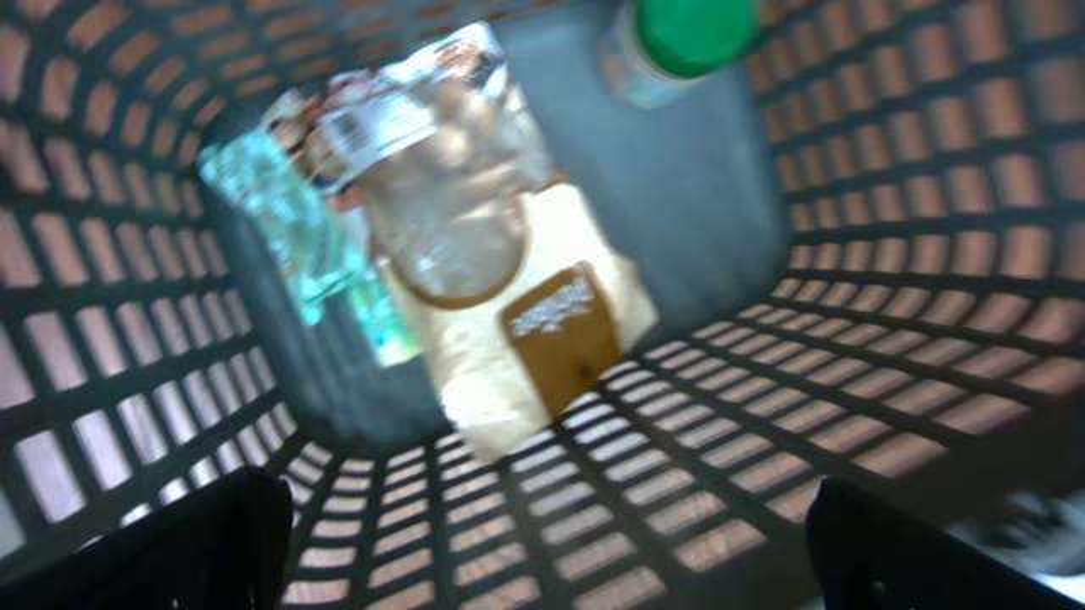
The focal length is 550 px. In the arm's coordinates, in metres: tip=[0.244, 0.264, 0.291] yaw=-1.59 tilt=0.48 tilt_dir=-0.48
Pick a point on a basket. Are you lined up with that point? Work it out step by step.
Basket: pixel (850, 222)
Spot straight below the gripper: (457, 360)
Error right in the image ≈ 0.241 m
Error up in the image ≈ 0.080 m
Image right, in the arm's axes = (cos(yaw), sin(yaw)) = (cos(-1.59), sin(-1.59)) = (-0.019, -1.000)
Image up, in the arm's axes = (-sin(yaw), cos(yaw)) = (1.000, -0.019)
Move = error right · image right + error up · image up = 0.241 · (-0.019, -1.000) + 0.080 · (1.000, -0.019) = (0.075, -0.243) m
Goal = tip + move = (0.244, 0.264) + (0.075, -0.243) = (0.319, 0.021) m
Length of the move = √(0.075² + (-0.243)²) = 0.254 m
Lined up (within 0.02 m)? 0.254 ≥ 0.02, so no
